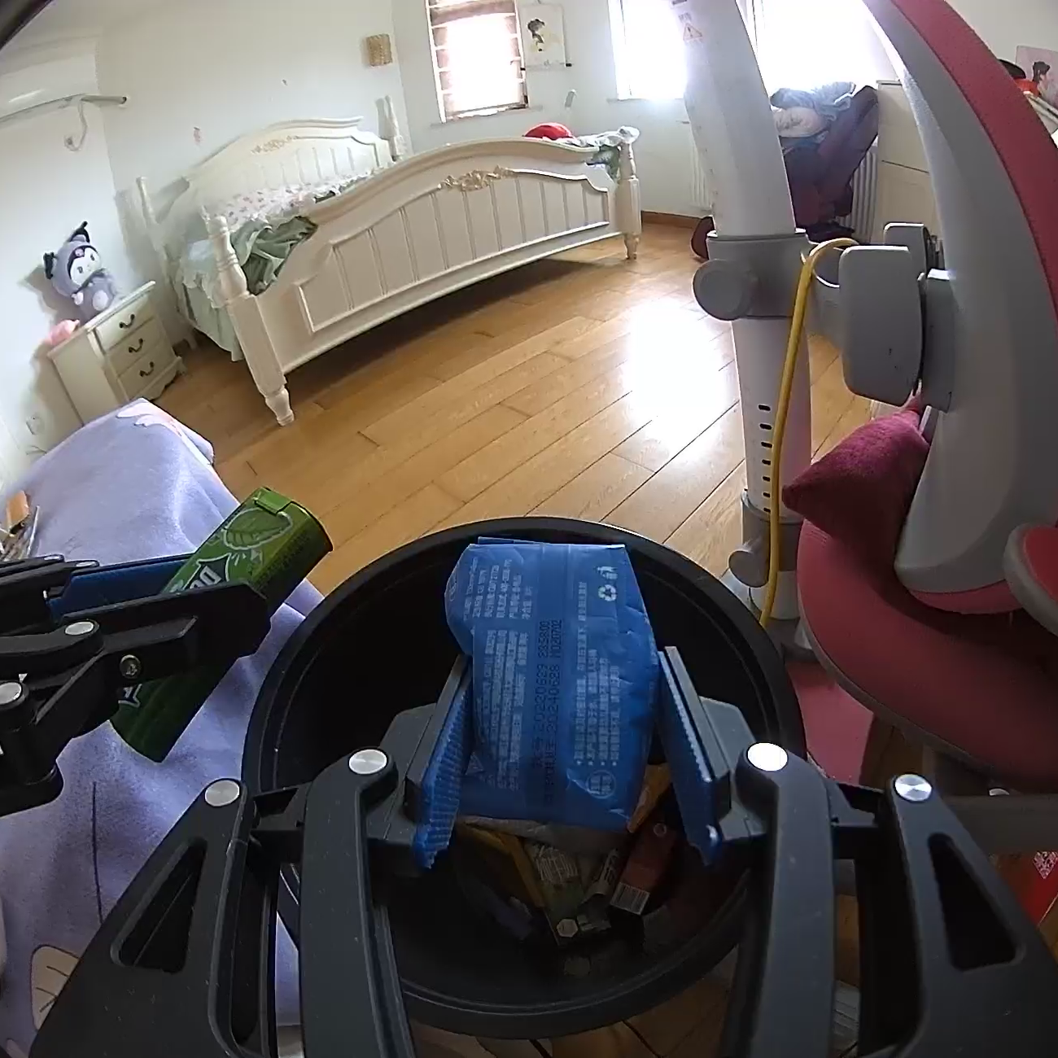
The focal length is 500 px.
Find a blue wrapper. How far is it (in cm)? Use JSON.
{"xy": [559, 676], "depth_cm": 10.6}
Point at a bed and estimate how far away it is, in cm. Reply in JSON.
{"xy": [449, 220], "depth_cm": 149.4}
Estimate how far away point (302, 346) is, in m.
1.336
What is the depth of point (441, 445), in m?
1.188
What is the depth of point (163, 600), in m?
0.084
